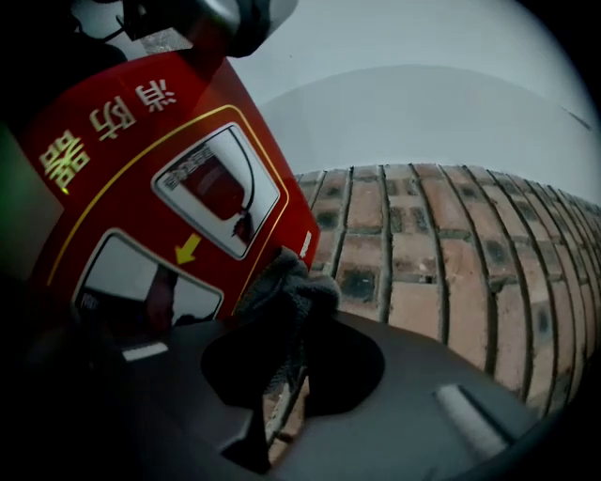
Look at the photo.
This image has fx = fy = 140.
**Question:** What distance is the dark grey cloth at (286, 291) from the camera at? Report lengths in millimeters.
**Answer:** Maybe 101 mm.

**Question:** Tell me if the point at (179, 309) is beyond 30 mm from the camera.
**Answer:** yes

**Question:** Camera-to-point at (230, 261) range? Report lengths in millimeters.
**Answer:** Depth: 75 mm.

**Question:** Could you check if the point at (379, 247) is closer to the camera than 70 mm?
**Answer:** no

